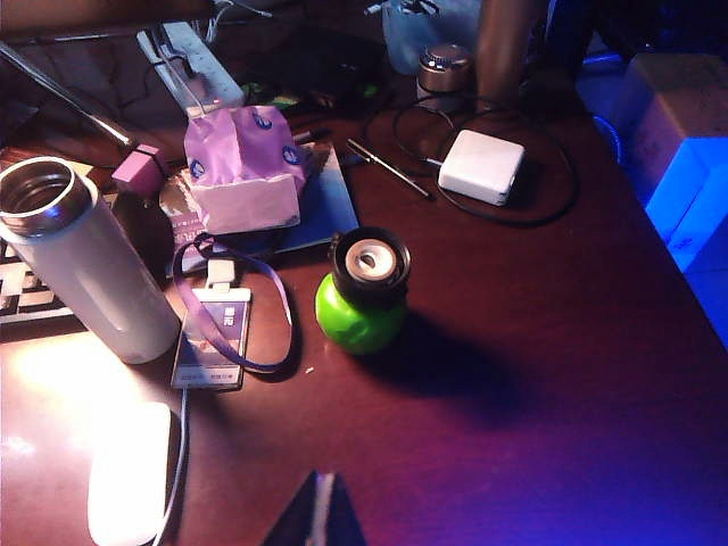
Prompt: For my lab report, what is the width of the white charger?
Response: ~7.9cm.

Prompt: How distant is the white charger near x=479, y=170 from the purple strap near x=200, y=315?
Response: ~33.4cm.

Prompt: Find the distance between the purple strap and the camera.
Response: ~49.8cm.

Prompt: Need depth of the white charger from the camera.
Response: ~57.6cm.

